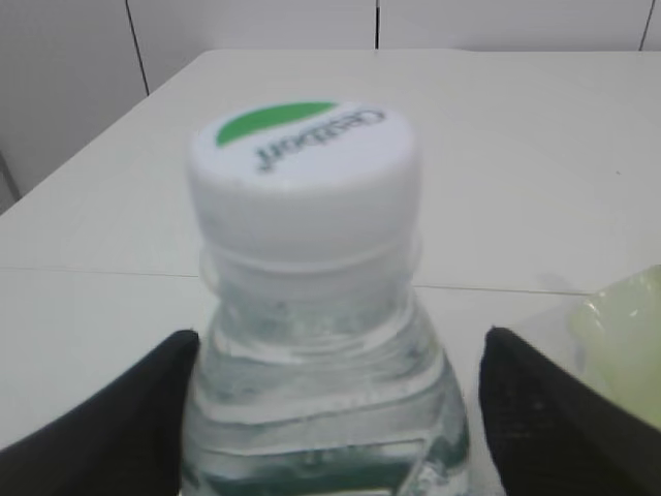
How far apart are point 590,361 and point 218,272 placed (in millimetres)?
228

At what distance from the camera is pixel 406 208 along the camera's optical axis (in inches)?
16.03

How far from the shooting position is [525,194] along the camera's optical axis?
42.1 cm

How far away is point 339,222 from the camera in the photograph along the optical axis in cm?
37.1

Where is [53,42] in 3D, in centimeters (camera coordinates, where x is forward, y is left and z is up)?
(86.5, 46.9, 31.8)

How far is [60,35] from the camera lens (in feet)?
2.811

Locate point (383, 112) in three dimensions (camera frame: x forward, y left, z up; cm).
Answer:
(58.2, -6.0, 13.7)

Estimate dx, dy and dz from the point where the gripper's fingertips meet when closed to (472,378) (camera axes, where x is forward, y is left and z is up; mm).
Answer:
(142, -70, -44)

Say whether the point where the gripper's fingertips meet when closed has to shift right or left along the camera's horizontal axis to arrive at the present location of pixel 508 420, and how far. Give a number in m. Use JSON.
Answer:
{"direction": "right", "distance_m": 0.033}

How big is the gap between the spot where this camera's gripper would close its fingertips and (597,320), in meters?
0.157

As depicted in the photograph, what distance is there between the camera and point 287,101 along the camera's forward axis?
0.611m

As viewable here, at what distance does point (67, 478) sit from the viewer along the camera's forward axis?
2.58 inches

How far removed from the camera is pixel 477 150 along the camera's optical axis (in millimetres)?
494

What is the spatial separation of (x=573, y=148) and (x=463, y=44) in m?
0.374

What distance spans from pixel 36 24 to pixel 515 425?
99.3 cm

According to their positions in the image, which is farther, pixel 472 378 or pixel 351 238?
pixel 351 238

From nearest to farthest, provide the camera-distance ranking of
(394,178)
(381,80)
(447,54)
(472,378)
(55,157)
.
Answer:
(472,378)
(394,178)
(381,80)
(447,54)
(55,157)

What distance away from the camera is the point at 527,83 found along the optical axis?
655mm

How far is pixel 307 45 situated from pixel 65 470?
82.3 cm

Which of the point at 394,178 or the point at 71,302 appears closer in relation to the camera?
the point at 71,302

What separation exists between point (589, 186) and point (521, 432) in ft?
1.267

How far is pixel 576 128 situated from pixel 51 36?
2.708 ft

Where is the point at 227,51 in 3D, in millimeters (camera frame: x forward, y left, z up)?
(831, 169, 293)

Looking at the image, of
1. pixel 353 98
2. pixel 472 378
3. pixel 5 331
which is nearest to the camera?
pixel 472 378

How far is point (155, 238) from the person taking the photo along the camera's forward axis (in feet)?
1.248

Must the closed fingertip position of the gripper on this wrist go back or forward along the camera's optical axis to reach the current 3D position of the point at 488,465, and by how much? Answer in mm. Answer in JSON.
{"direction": "forward", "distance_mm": 101}

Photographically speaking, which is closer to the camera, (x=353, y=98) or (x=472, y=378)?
(x=472, y=378)
